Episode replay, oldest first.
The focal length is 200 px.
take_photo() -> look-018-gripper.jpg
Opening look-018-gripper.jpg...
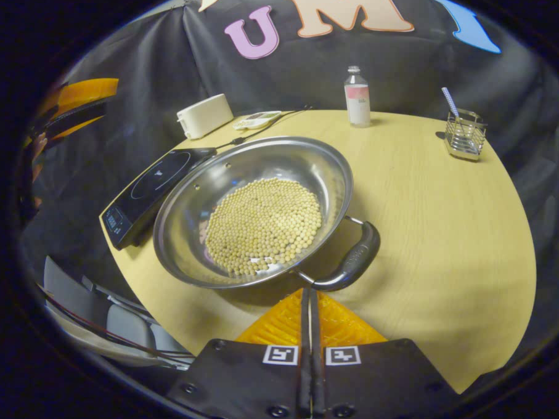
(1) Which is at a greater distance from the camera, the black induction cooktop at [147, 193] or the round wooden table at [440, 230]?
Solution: black induction cooktop
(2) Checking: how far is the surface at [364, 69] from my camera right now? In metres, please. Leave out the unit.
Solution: 0.428
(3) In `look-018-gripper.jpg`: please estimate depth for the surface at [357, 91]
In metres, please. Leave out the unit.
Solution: 0.371
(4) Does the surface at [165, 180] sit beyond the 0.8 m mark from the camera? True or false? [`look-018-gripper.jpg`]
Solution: false
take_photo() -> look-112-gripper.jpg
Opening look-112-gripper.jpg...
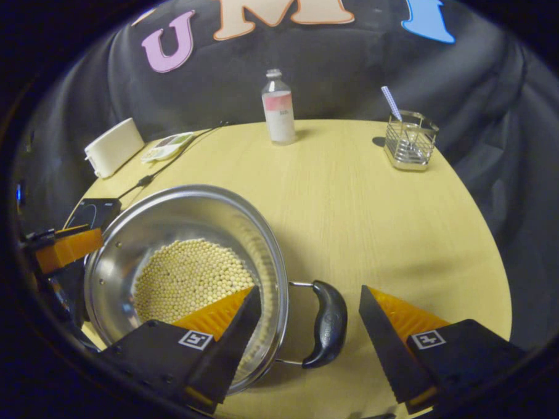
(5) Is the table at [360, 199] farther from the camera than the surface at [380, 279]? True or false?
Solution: true
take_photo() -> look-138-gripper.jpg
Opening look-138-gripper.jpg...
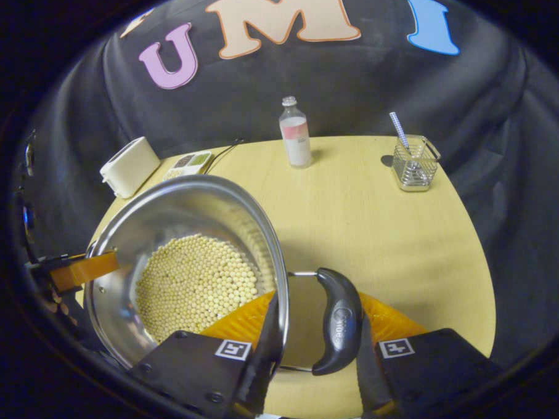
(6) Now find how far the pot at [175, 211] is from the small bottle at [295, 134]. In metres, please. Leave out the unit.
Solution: 0.305
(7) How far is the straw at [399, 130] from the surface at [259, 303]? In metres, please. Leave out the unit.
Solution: 0.426
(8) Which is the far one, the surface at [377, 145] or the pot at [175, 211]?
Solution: surface at [377, 145]
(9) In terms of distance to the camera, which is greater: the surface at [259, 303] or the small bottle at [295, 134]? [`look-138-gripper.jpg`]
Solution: small bottle at [295, 134]
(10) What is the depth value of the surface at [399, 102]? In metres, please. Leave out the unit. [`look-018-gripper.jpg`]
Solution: 0.461
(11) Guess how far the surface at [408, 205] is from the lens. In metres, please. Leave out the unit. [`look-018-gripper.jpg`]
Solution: 0.240
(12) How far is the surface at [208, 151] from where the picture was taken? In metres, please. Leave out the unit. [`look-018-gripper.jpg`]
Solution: 0.453
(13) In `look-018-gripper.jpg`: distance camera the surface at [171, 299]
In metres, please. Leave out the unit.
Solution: 0.233
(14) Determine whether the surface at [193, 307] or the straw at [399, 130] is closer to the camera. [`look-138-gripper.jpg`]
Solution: surface at [193, 307]
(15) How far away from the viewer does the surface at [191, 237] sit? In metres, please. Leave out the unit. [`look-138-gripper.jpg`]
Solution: 0.232
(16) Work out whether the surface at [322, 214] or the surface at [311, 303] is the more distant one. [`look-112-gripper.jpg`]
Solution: surface at [322, 214]
